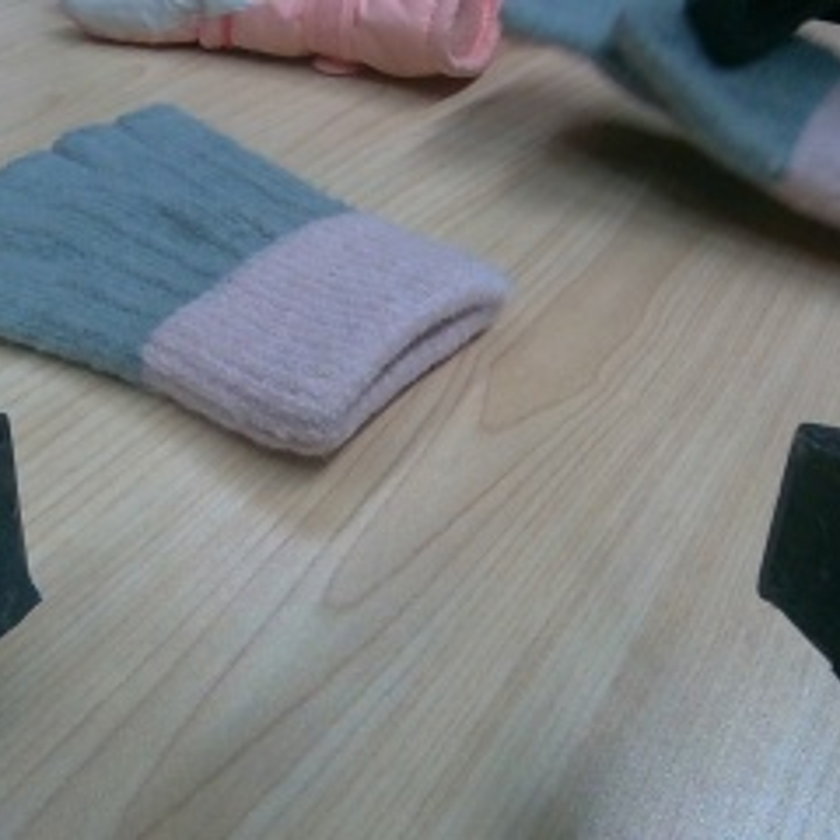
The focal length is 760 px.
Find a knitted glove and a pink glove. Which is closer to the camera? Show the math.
Knitted glove: pixel (176, 271), depth: about 19.9 cm
Pink glove: pixel (400, 36), depth: about 28.8 cm
Depths: 19.9 < 28.8
Answer: knitted glove
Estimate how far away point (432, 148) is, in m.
0.273
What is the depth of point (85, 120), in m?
0.285
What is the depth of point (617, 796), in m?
0.118
